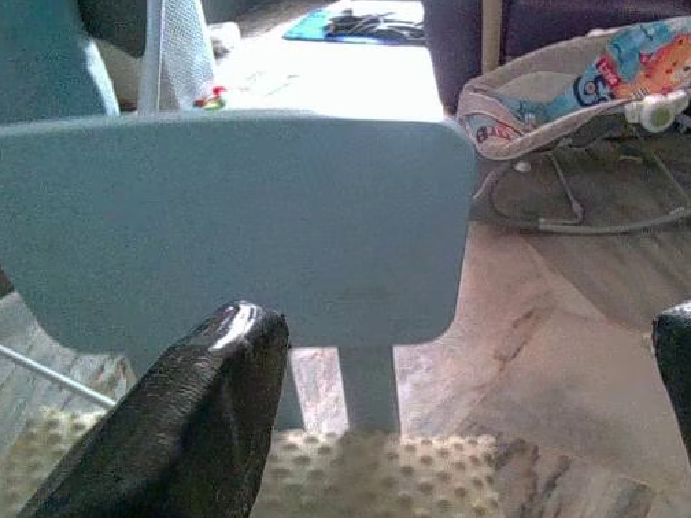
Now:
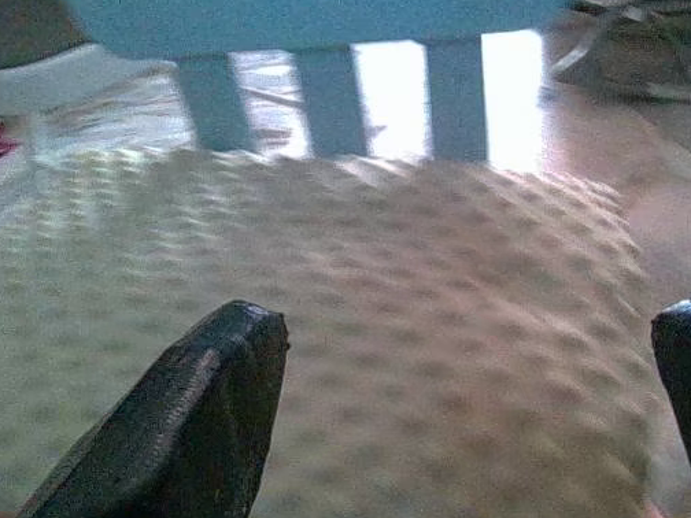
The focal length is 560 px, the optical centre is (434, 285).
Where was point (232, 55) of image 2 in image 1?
hidden
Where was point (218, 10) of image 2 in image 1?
[172, 326]
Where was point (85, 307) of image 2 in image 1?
out of view
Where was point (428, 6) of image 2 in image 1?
[343, 327]
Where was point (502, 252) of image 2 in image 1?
out of view
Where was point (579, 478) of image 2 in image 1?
out of view
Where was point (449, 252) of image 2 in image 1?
out of view
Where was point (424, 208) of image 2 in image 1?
[346, 506]
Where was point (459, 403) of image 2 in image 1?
out of view
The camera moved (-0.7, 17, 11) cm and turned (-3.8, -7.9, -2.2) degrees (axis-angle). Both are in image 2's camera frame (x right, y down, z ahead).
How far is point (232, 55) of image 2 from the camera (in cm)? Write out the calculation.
In image 1: hidden, so can't triangulate
Depth by eye ≈ 37.8 cm
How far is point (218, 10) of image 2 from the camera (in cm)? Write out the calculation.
In image 1: (172, 326)
Lens distortion: small
Corrected for the turn = (172, 326) rotated by (3.8, 7.9, 2.2) degrees = (261, 279)
Parallax in y = 279 − 10 = 269 px
Pixels from centre = 279 − 285 = -6 px
Depth = (focal length × move down − pixels from centre × move ahead) / parallax = (560 × 17 − (-6) × 11) / 269 = (9520 − (-66)) / 269 = 9586 / 269 = 35.6 cm
